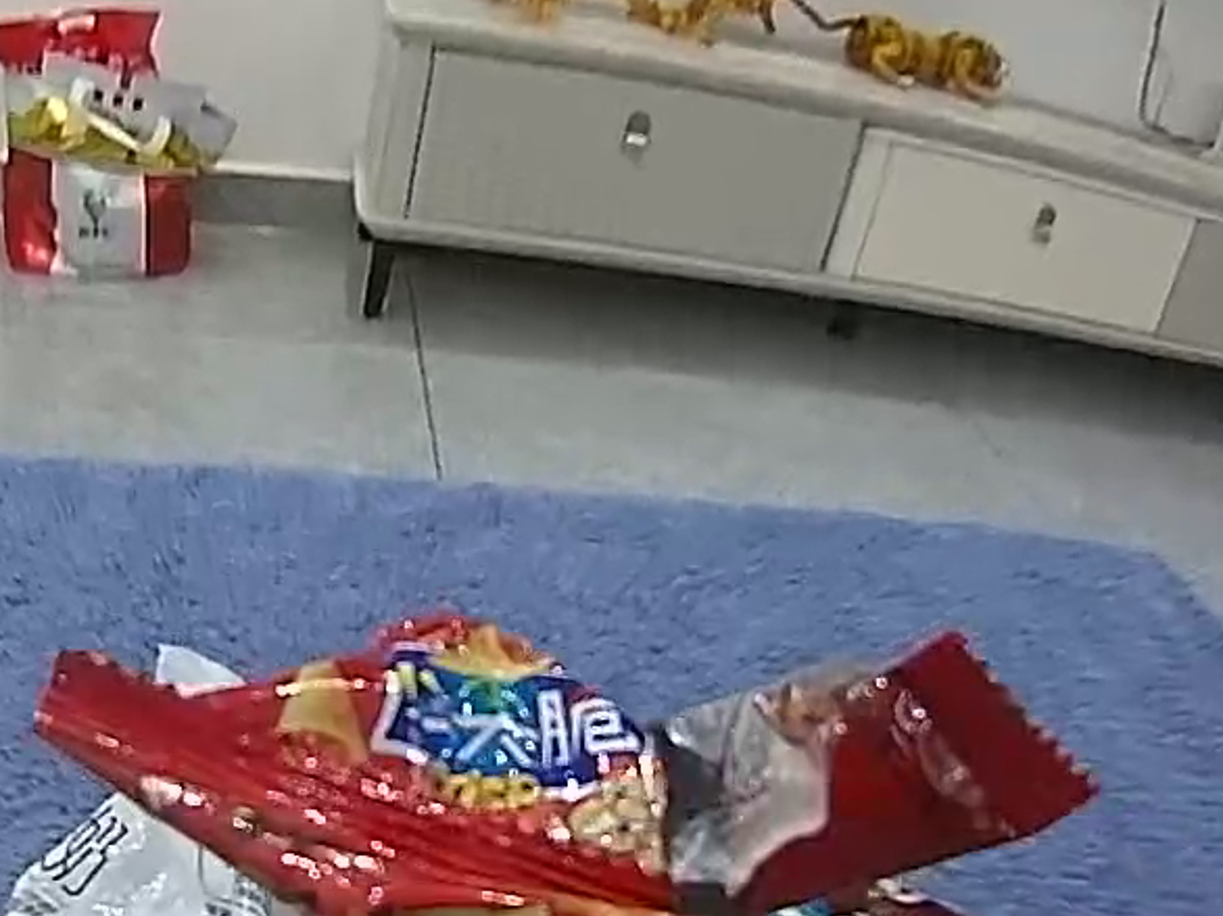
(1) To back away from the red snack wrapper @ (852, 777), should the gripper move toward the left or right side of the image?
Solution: left
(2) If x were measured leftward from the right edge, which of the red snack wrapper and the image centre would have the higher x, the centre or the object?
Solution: the centre
